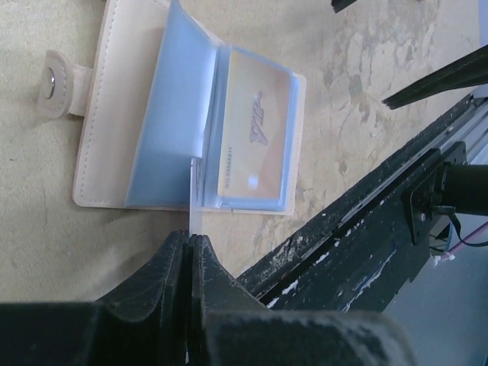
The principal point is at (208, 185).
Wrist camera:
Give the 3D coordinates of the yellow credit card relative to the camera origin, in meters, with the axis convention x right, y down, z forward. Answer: [0.030, -0.043, 0.206]
